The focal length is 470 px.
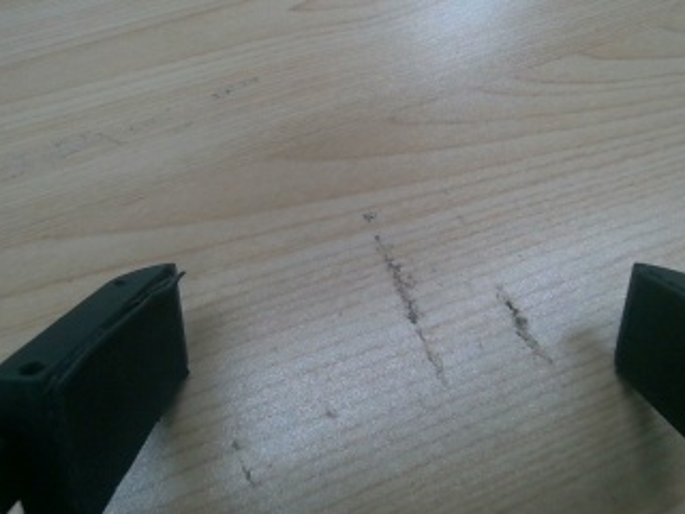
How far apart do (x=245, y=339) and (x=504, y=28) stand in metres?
0.121

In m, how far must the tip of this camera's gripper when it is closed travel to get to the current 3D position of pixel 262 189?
0.040

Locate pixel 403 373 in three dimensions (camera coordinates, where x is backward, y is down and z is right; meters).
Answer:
(-0.096, 0.024, 0.013)

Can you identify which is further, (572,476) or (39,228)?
(39,228)

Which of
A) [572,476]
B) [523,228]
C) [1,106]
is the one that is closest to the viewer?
[572,476]

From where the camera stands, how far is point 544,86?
0.132m

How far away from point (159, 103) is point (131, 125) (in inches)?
0.40

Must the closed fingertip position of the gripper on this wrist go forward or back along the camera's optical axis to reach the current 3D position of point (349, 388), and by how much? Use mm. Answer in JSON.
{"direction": "back", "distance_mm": 18}

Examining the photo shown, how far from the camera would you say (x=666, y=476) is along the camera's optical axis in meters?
0.086

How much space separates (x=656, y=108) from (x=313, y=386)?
120 mm

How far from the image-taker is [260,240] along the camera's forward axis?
0.366 ft

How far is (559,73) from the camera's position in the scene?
5.26 inches

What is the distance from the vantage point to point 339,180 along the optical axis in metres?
0.119

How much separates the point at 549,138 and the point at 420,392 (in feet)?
0.252

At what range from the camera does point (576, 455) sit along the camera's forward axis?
0.088 meters

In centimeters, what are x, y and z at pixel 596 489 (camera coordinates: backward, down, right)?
(-8.6, 4.4, 4.8)

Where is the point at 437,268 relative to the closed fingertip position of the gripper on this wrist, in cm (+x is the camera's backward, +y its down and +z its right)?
(0.6, -0.5, 1.1)

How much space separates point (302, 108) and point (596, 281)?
0.087 m

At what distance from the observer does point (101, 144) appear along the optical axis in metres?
0.126

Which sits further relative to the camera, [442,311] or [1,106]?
[1,106]

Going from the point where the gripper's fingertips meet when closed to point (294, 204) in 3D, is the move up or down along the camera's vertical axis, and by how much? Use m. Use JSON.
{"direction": "up", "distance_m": 0.020}

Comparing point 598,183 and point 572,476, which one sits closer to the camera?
point 572,476

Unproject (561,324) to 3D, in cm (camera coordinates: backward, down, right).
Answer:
(-10.0, 1.5, 4.8)

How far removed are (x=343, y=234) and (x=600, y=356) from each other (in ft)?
0.204

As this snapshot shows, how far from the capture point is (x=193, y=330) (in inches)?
4.01

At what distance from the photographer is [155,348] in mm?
76

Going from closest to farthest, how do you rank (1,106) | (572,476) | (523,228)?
1. (572,476)
2. (523,228)
3. (1,106)
